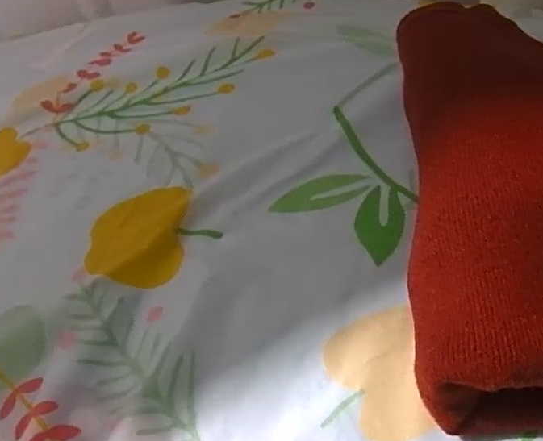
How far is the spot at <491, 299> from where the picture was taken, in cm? 20.1 centimeters
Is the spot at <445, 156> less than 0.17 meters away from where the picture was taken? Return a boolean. false
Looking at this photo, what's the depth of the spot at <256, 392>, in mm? 258 millimeters
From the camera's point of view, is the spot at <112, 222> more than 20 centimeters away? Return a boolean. true
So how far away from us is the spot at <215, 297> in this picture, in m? 0.301 meters
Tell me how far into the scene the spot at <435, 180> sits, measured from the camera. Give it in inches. 9.7 inches
